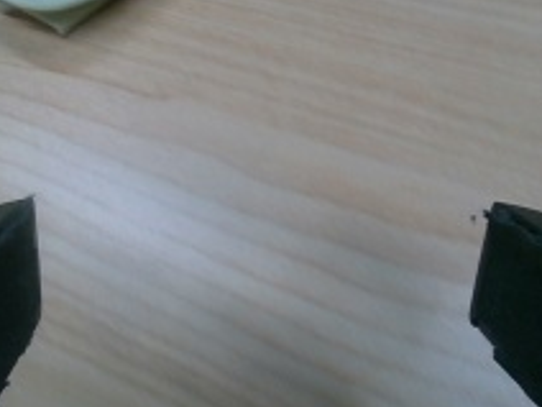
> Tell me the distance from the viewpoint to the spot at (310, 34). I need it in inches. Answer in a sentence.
The estimated depth of the spot at (310, 34) from the camera is 7.7 in.
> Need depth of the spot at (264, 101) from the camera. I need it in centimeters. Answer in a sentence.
In camera coordinates, the spot at (264, 101) has a depth of 17.9 cm.
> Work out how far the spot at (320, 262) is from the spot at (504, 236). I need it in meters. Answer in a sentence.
The segment joining the spot at (320, 262) and the spot at (504, 236) has a length of 0.066 m.
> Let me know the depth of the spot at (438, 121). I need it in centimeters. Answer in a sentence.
The distance from the camera to the spot at (438, 121) is 17.9 cm.
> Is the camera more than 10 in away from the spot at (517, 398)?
nope
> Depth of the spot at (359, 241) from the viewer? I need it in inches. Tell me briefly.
The spot at (359, 241) is at a depth of 6.1 in.
